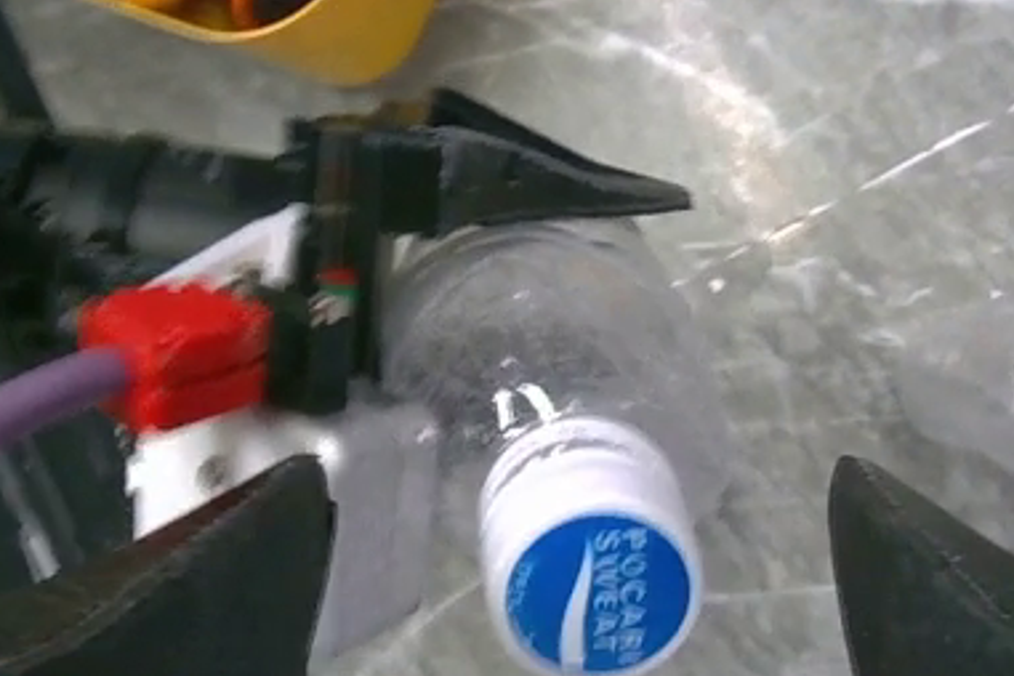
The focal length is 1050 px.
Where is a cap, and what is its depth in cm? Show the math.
Position in the image: (589, 557)
Opposite edges: (484, 573), (689, 529)
Apparent size = √((689 - 484)² + (573 - 529)²) = 210 px
Actual size ≈ 2.8 cm
Distance from the camera = focal length · actual size / apparent size = 1050 · 2.8 / 210 = 14.0 cm
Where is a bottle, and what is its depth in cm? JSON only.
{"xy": [549, 344], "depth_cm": 18.6}
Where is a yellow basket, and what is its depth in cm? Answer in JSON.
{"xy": [355, 33], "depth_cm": 42.3}
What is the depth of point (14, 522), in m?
0.51
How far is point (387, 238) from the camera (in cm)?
20.3
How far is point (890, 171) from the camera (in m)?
0.46
